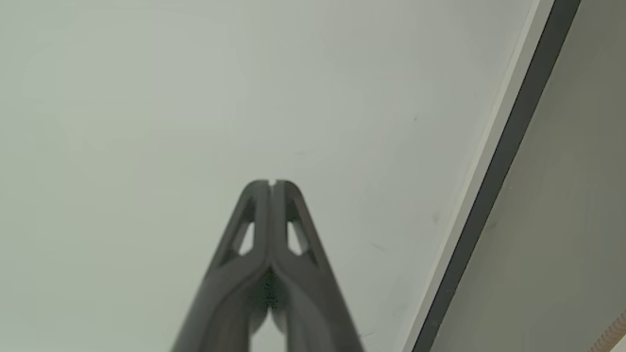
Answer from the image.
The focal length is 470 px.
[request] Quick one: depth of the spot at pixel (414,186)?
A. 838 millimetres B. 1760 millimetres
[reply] A
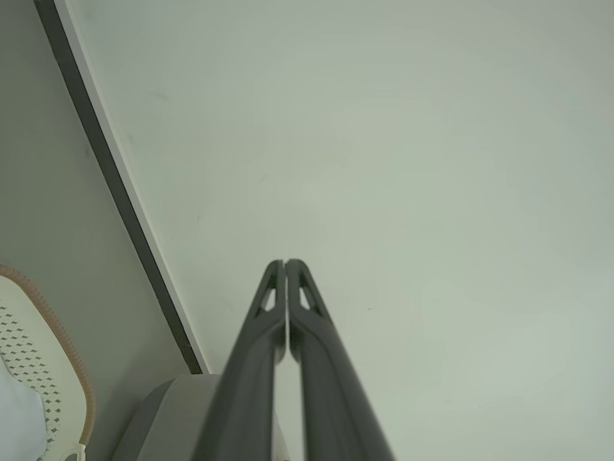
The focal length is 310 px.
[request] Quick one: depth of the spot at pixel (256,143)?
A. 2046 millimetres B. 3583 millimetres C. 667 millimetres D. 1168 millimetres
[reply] C
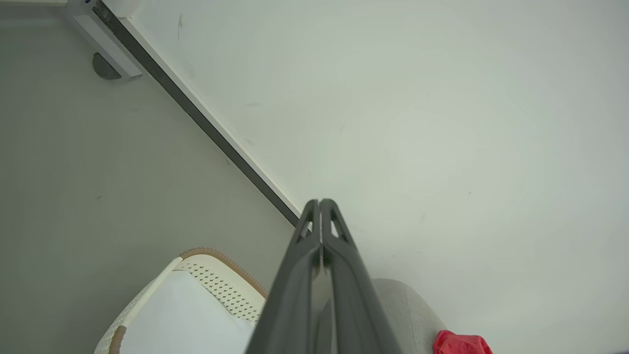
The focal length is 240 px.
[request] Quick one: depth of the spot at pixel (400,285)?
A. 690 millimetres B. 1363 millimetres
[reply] A
